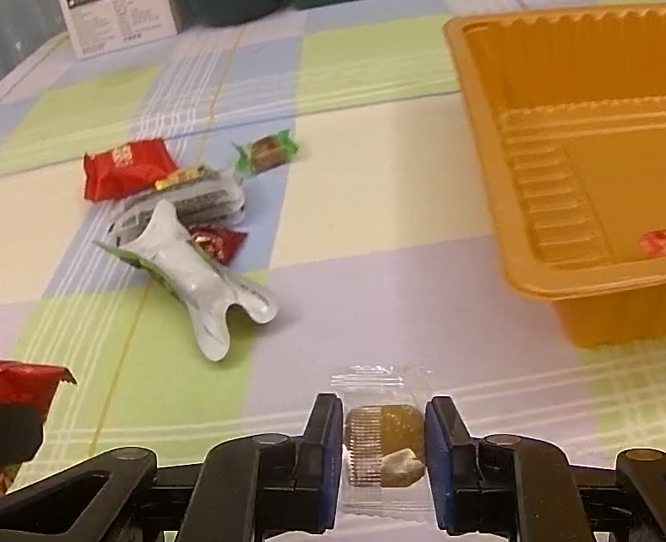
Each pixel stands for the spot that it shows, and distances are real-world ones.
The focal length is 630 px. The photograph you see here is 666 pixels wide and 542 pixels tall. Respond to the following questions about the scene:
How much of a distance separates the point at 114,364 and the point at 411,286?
156 mm

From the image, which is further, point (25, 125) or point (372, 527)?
point (25, 125)

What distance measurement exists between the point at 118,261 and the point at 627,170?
0.313 meters

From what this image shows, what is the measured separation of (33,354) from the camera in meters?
0.332

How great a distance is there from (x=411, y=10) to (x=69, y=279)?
17.05 inches

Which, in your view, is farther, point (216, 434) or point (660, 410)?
point (216, 434)

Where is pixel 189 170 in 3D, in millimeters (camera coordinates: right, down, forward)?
(-98, -68, 426)

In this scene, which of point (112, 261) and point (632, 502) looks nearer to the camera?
point (632, 502)

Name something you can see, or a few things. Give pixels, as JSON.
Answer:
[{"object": "clear-wrapped brown candy", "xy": [381, 440]}]

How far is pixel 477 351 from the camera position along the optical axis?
27.6cm

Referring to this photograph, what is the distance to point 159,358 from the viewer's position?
12.29 inches

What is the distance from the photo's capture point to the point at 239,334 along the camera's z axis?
31.4 centimetres

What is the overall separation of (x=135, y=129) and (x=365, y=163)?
219 millimetres

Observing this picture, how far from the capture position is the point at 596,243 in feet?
1.018

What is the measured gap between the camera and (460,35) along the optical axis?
1.261 feet

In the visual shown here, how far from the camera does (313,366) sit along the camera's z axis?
11.41 inches

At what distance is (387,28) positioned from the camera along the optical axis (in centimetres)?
58.2

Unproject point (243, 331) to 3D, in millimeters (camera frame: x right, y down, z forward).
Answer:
(-45, 30, 316)
